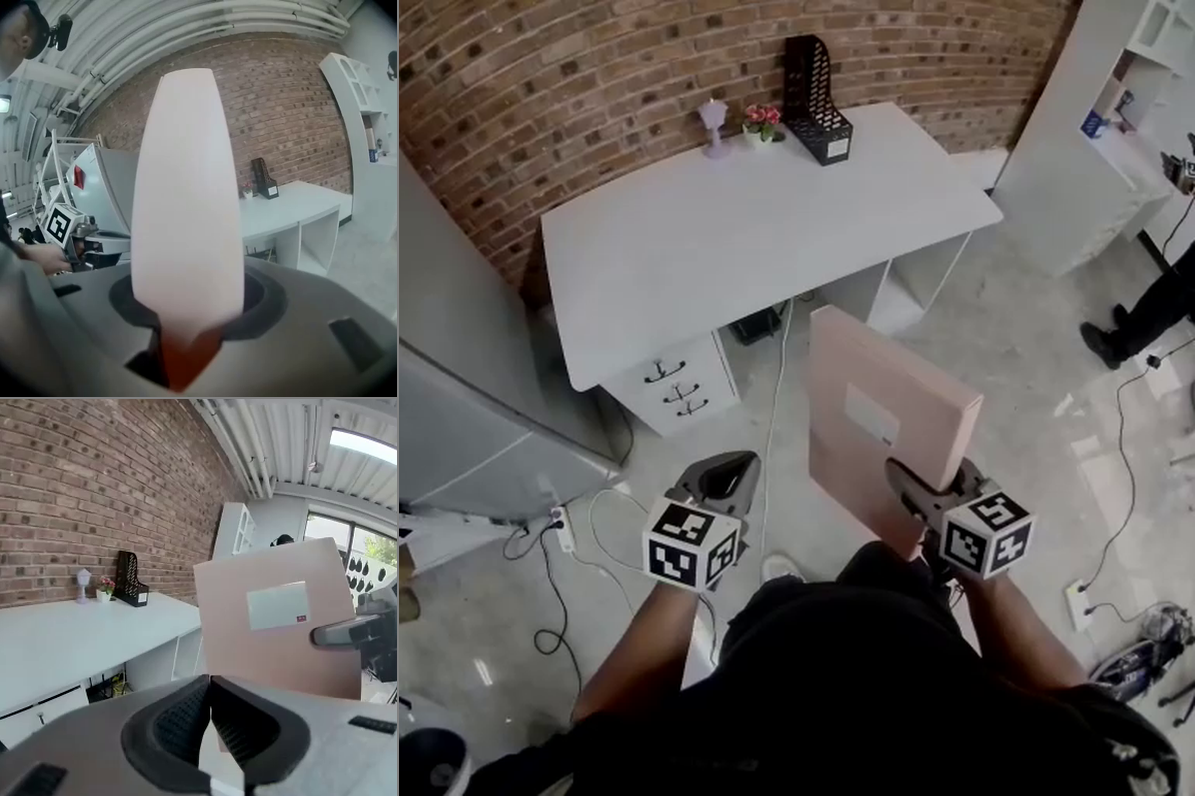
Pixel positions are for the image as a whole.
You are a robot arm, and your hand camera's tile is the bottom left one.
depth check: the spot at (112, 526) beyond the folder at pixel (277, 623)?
yes

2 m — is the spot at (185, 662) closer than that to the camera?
yes

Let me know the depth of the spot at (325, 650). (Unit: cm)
Around 17.1 cm.

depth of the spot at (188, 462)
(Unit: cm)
About 115.8 cm.

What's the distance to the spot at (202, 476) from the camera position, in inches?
Close to 54.1 in.

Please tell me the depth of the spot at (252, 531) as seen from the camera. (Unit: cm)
I'd estimate 250.0 cm.

